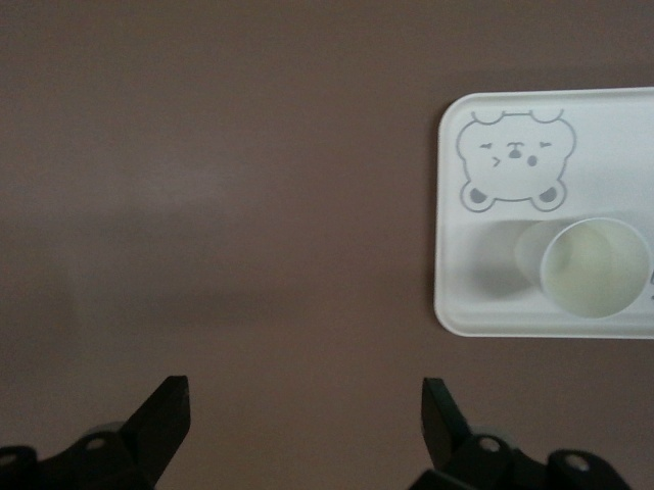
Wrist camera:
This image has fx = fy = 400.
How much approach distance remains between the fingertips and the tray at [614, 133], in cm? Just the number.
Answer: 19.5
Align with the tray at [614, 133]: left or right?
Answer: right
